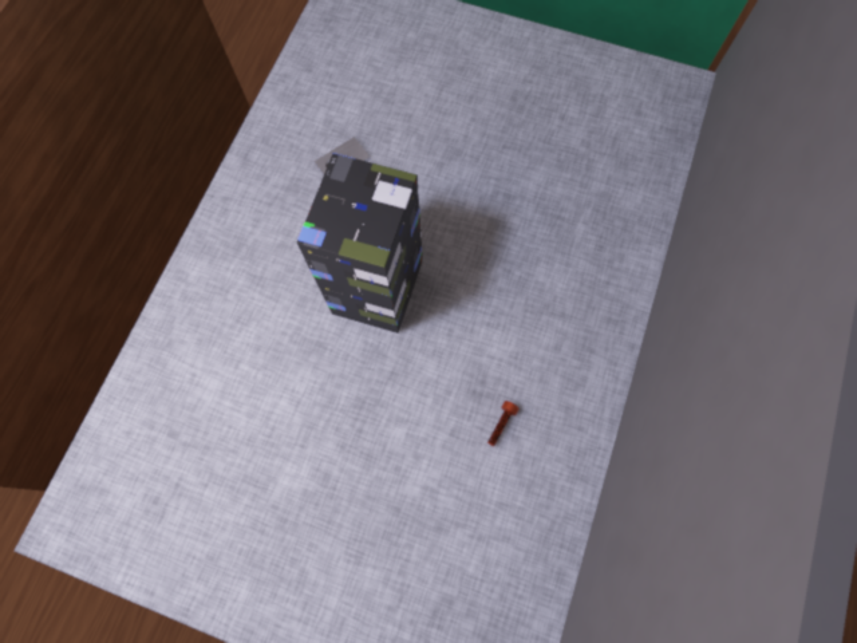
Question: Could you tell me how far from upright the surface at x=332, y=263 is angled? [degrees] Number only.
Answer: 0

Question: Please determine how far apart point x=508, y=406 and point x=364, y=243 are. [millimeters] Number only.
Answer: 310

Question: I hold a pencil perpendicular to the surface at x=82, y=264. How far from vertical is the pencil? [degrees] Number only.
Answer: 90

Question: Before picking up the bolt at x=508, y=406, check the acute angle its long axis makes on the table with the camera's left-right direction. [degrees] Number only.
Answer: 60

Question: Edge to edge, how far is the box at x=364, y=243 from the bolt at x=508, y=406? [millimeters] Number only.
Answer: 176

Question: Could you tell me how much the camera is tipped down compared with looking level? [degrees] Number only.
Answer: 72

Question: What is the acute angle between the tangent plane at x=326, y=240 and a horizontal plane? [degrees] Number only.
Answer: 0

